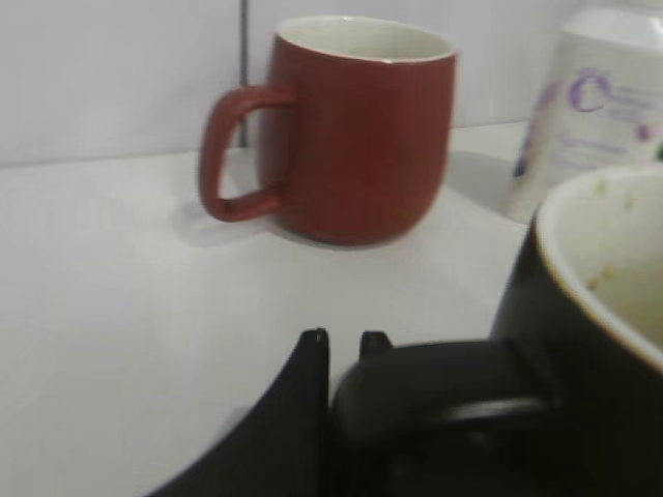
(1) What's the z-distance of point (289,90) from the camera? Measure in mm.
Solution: 201 mm.
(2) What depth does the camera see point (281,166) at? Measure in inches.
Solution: 8.7 in.
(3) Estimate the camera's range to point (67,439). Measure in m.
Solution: 0.141 m.
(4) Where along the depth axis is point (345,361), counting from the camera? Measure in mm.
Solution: 173 mm.
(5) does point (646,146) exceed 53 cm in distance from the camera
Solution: No.
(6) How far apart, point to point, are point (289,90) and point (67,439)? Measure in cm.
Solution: 13.9 cm.
